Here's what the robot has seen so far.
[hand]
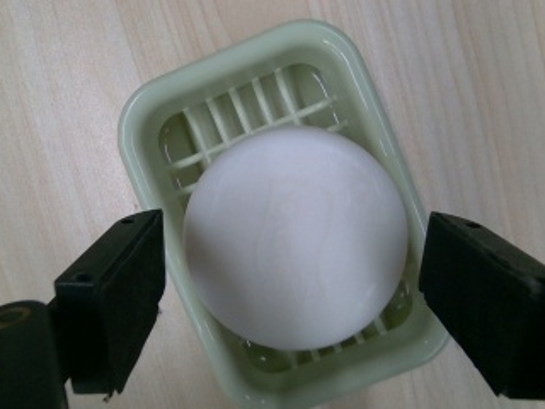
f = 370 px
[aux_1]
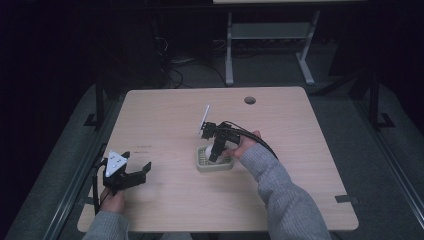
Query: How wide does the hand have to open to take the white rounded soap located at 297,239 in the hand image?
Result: 2.4 in
